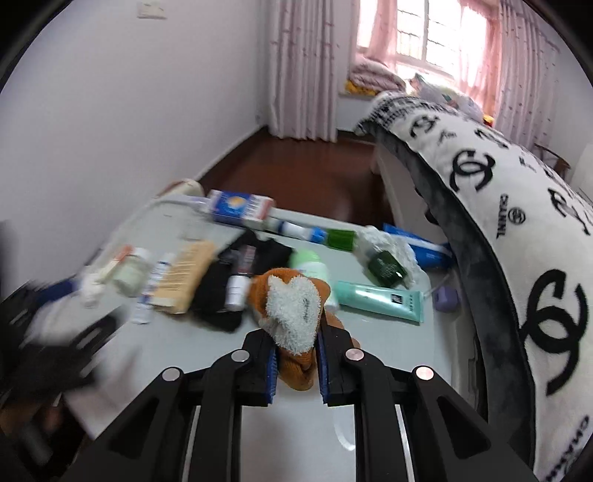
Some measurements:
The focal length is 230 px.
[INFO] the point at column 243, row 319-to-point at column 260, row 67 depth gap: 1093 millimetres
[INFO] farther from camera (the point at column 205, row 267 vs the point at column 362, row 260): the point at column 362, row 260
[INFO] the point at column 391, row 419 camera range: 47 millimetres
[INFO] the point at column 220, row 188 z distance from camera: 1253 millimetres
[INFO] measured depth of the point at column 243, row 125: 1458 millimetres
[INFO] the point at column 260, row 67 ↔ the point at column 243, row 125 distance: 580 millimetres
